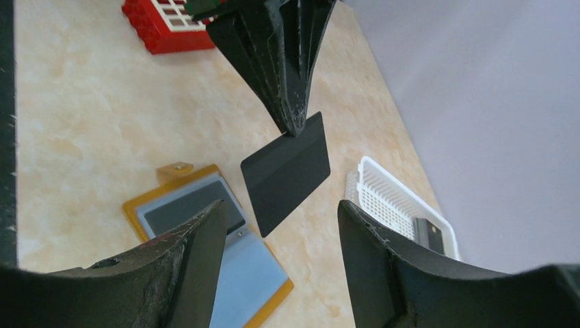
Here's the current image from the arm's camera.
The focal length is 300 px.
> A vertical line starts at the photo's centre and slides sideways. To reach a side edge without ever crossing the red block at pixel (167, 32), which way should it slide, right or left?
right
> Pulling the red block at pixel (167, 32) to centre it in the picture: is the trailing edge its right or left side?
left
